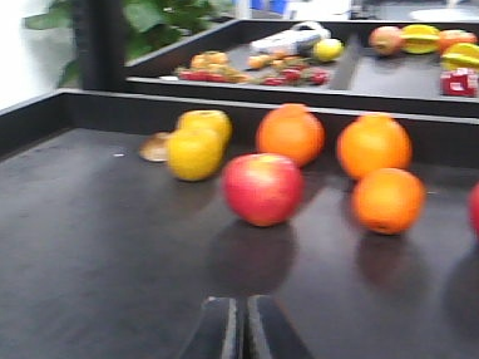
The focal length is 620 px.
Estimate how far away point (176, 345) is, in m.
0.556
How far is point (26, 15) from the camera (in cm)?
273.0
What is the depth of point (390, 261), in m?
0.675
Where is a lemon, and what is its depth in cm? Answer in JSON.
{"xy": [193, 146], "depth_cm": 88.6}
